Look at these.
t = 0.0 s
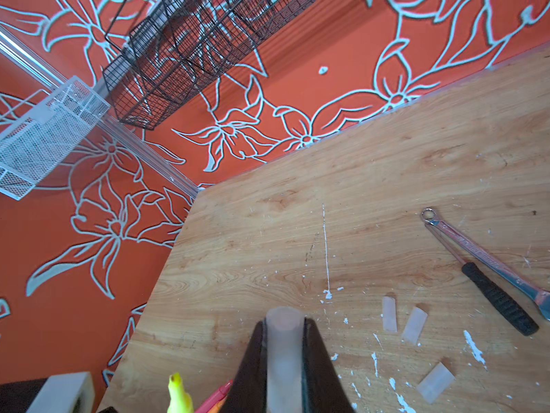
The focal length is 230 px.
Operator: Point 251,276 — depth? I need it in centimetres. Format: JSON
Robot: {"answer_cm": 47.6}
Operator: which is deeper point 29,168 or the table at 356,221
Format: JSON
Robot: {"answer": "point 29,168"}
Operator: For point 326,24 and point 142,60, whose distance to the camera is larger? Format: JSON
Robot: {"answer": "point 142,60"}
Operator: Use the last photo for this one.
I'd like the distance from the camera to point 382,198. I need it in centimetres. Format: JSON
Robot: {"answer_cm": 38.7}
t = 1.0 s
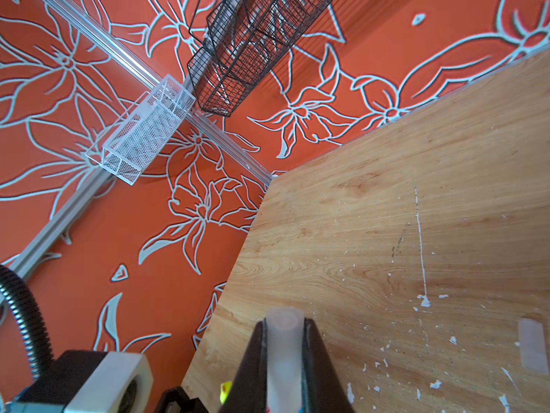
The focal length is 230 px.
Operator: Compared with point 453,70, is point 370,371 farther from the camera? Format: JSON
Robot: {"answer": false}
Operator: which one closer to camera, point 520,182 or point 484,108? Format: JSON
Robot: {"answer": "point 520,182"}
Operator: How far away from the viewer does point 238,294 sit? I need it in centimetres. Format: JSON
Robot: {"answer_cm": 62.1}
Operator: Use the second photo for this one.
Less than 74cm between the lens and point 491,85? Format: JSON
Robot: {"answer": true}
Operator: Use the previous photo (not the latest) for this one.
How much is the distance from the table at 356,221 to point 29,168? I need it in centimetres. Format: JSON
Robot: {"answer_cm": 62.4}
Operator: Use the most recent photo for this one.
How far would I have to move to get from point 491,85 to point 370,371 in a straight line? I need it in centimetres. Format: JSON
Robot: {"answer_cm": 44.4}
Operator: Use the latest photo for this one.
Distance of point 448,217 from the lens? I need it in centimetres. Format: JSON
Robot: {"answer_cm": 30.1}
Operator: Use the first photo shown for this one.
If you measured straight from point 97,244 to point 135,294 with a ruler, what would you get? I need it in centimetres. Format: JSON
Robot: {"answer_cm": 17.2}
